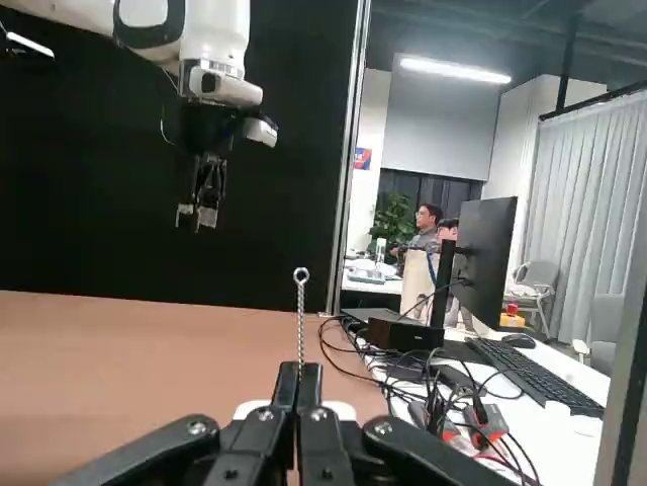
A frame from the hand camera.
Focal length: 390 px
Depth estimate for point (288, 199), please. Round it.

approximately 133 centimetres

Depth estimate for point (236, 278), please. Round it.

approximately 135 centimetres

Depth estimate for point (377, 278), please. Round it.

approximately 231 centimetres

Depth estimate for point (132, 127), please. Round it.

approximately 125 centimetres

